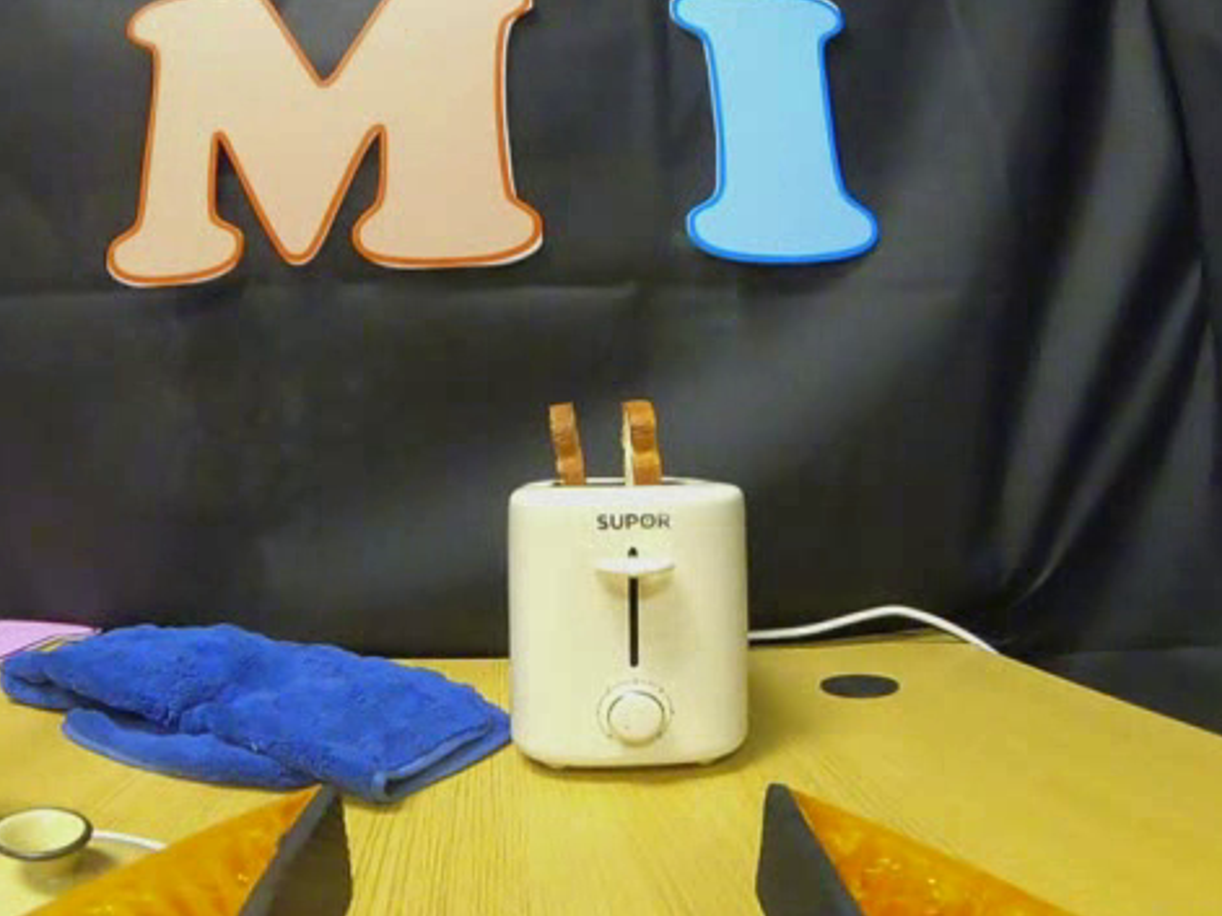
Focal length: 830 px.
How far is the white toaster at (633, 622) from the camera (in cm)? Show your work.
Physical size: about 13.0 cm
Endpoints: (509, 622), (745, 622)
Size in pixels = 745 - 509 = 236 px
Distance = focal length * physical size / size in pixels = 830 * 13.0 / 236 = 45.7 cm
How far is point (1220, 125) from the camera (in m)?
0.563
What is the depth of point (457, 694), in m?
0.511
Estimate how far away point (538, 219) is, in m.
0.701
